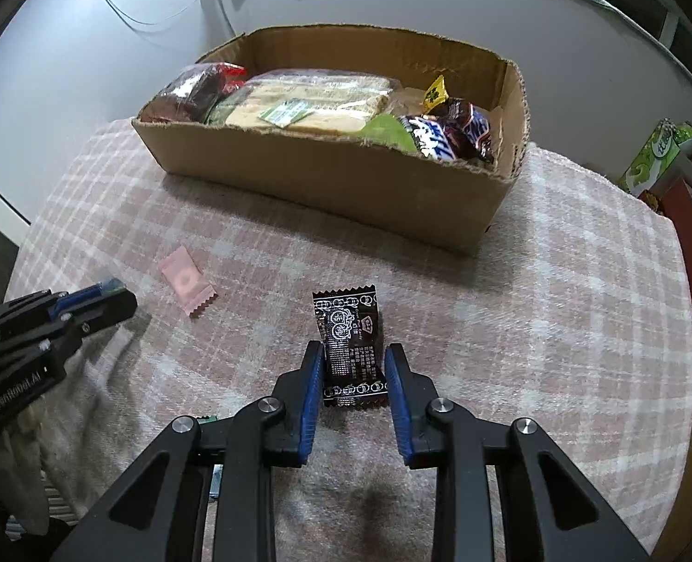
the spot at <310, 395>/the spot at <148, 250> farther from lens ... the spot at <148, 250>
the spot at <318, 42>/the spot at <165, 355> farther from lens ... the spot at <318, 42>
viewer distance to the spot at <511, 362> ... 12.4 centimetres
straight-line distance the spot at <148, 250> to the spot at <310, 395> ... 16.6 centimetres
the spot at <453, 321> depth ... 13.6 centimetres
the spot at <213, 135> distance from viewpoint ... 12.6 centimetres
